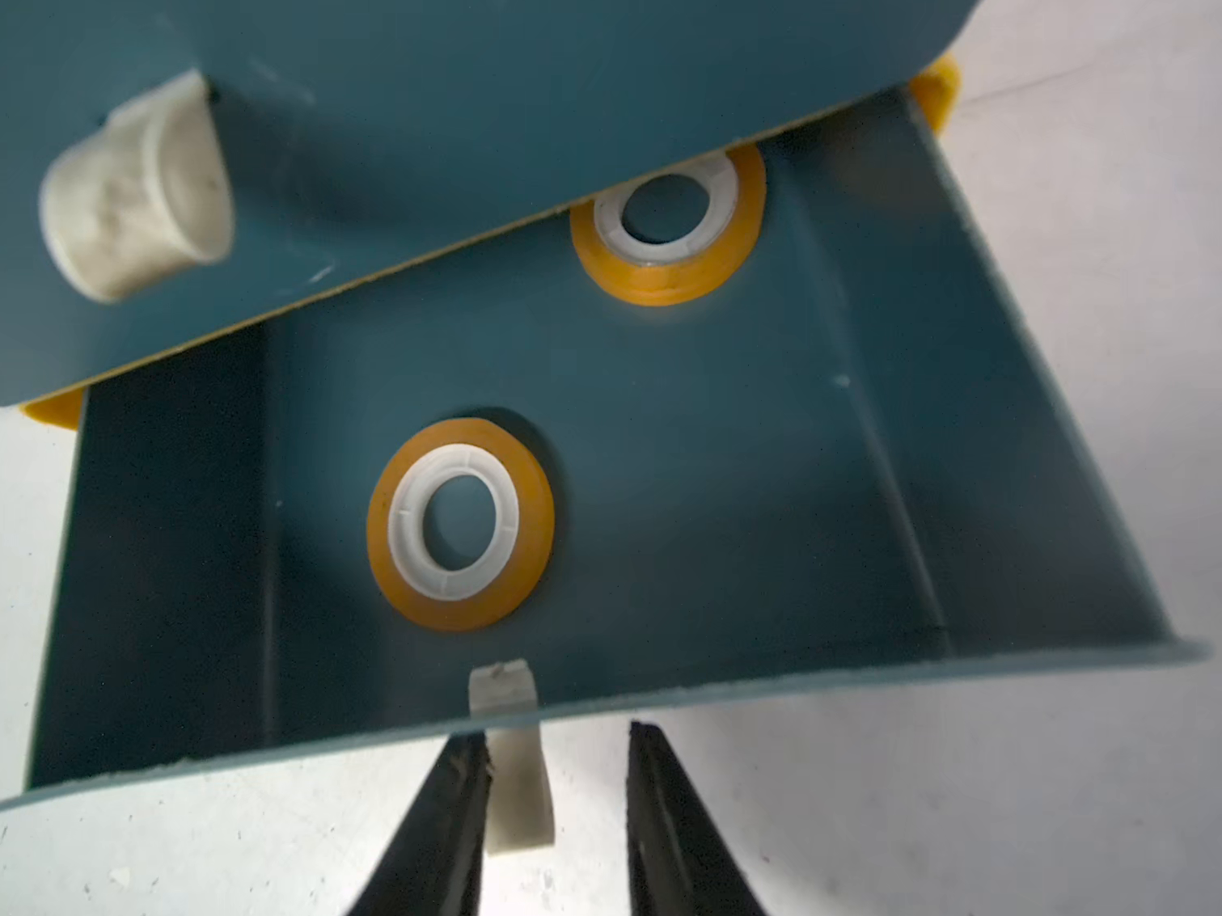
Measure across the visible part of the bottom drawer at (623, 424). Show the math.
Physical size ≈ 18.9 cm
Opposite edges: (73, 491), (1045, 374)
Size in the image = sqrt((1045 - 73)^2 + (491 - 374)^2) = 979 px
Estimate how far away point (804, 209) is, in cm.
14.0
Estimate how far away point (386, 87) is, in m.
0.064
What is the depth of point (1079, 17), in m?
0.149
